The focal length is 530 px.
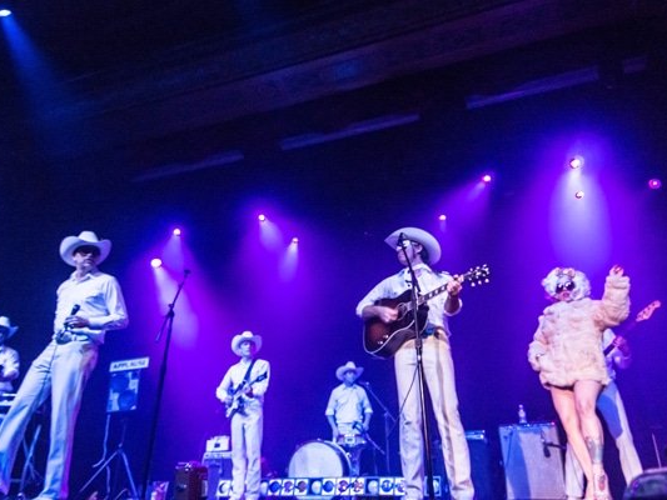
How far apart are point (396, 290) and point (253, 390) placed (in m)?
3.24

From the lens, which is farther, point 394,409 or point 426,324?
point 394,409

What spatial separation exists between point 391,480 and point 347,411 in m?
2.87

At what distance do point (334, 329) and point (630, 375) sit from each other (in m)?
5.01

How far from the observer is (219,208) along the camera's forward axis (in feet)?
32.8

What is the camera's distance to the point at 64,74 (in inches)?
331

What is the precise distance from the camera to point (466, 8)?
6794mm

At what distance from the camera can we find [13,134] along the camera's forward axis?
889 centimetres

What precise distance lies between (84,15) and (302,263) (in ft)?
18.4

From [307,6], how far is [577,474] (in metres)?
6.59

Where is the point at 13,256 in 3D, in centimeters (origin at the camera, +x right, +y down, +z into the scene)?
(-545, 12, 908)

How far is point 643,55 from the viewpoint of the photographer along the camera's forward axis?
712 centimetres

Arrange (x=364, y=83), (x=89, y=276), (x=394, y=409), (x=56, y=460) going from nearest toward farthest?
(x=56, y=460) → (x=89, y=276) → (x=364, y=83) → (x=394, y=409)

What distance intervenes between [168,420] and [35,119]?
237 inches

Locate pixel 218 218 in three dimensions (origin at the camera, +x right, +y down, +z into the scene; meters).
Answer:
(-2.23, -0.62, 10.29)

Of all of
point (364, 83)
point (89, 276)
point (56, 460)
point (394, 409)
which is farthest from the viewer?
point (394, 409)

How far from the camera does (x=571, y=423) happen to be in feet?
16.3

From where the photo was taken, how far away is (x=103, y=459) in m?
8.50

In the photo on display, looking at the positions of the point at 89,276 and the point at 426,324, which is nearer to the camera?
the point at 426,324

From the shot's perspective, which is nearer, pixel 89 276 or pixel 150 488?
pixel 89 276

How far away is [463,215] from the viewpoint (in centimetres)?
965

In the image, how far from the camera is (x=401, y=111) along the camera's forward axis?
818 centimetres

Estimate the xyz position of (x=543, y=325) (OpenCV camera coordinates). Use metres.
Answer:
(2.19, 0.79, 5.51)
